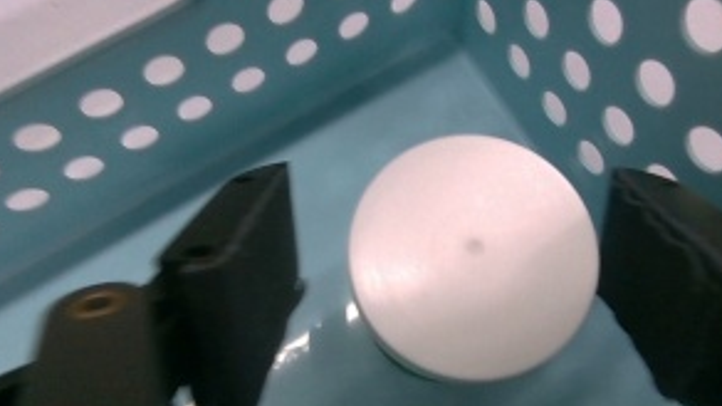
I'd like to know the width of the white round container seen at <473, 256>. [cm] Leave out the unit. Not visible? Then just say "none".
3.9

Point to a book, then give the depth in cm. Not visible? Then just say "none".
none

